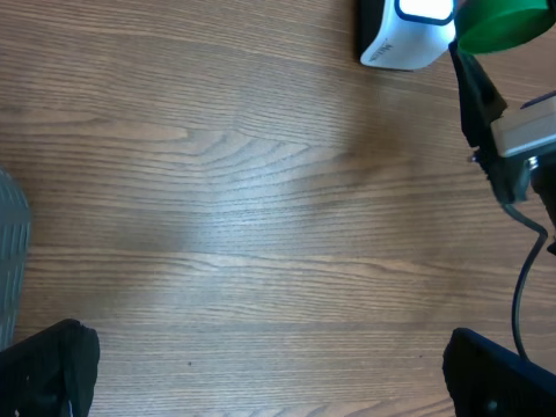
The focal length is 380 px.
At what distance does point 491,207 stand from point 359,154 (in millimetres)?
200

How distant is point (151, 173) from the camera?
1.186 ft

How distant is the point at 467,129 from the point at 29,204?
15.03 inches

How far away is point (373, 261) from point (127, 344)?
275 millimetres

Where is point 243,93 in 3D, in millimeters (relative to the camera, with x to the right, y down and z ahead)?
(-36, -120, 390)

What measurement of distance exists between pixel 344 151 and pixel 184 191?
0.182 metres

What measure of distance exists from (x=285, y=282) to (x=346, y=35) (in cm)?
28.4

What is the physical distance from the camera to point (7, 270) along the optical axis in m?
0.254

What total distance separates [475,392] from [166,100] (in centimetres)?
35.3

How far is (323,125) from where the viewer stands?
41.7cm

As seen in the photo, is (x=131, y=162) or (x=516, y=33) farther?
(x=131, y=162)

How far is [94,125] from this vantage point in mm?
346

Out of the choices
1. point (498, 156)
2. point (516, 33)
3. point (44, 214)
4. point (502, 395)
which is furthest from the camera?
point (44, 214)

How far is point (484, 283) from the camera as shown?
484 millimetres

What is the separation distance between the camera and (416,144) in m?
0.455

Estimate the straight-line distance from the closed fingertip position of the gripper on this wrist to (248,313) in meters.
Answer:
0.305

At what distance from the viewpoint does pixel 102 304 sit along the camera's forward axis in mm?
347

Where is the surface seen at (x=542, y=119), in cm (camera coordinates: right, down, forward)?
(15.4, -5.2, 22.3)

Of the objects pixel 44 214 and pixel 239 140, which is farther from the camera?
pixel 239 140

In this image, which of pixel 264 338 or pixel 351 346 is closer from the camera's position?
pixel 264 338

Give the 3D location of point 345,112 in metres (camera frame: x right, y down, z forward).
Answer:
(0.076, -0.107, 0.426)

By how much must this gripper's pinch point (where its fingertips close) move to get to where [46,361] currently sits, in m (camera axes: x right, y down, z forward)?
(-0.044, -0.002, -0.018)

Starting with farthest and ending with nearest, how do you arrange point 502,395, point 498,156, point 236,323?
point 236,323, point 498,156, point 502,395

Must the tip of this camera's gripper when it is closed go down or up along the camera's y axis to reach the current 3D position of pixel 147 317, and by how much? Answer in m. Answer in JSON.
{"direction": "down", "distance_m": 0.072}

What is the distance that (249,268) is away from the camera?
0.390 meters

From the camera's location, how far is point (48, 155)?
1.095ft

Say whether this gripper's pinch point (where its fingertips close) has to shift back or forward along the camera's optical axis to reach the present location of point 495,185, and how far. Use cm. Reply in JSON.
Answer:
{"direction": "forward", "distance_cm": 16.7}
